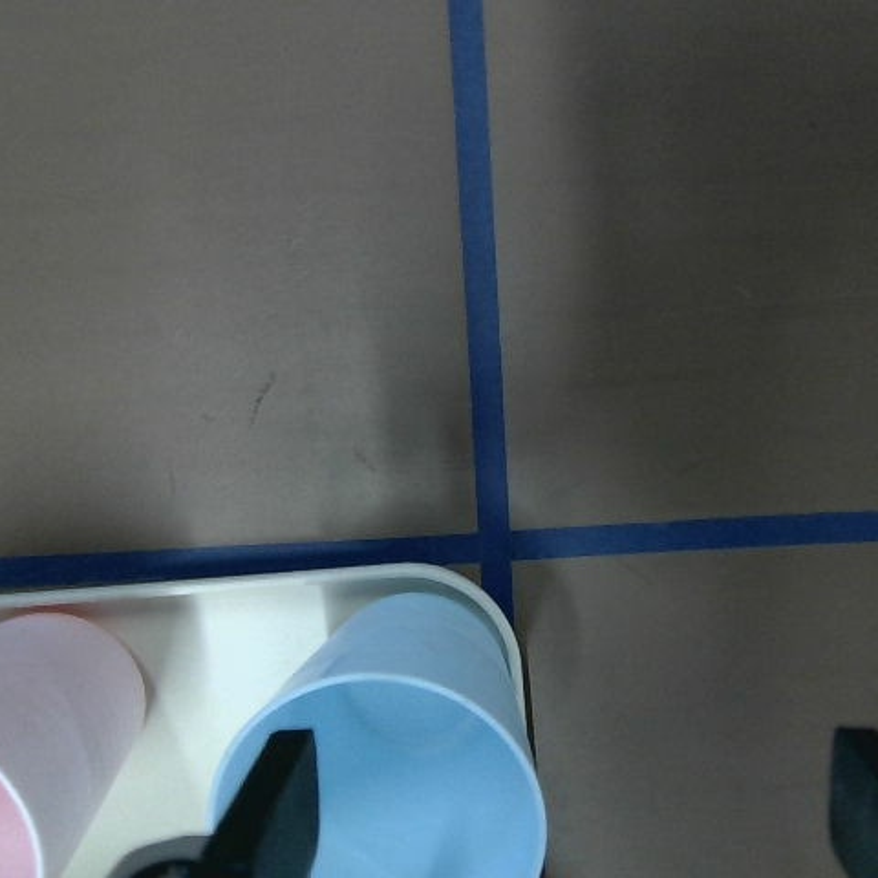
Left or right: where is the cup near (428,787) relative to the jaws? Left.
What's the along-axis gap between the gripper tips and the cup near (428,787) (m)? Roughly 0.092m.
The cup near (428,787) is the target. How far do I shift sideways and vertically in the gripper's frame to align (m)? Left by 0.040m / down by 0.059m.
